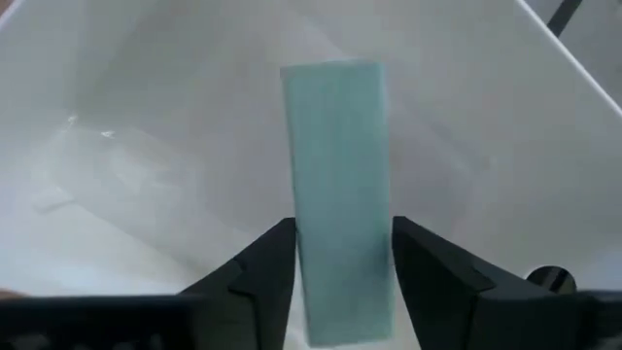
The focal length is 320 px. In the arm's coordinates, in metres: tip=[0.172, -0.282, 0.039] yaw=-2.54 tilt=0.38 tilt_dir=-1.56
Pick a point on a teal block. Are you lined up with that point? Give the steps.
Teal block: at (335, 146)
Going straight down, the gripper lands at: (347, 228)
Offset right in the image ≈ -0.007 m
Offset up in the image ≈ 0.028 m
Image right, in the arm's axes = (cos(yaw), sin(yaw)) = (cos(-2.54), sin(-2.54)) = (-0.824, -0.566)
Image up, in the arm's axes = (-sin(yaw), cos(yaw)) = (0.566, -0.824)
Move = offset right × image right + offset up × image up = -0.007 × (-0.824, -0.566) + 0.028 × (0.566, -0.824) = (0.022, -0.019) m
Goal = tip + move = (0.172, -0.282) + (0.022, -0.019) = (0.194, -0.301) m
Distance to move = √(0.022² + (-0.019)²) = 0.029 m
Lined up (within 0.02 m)? 0.029 ≥ 0.02, so no
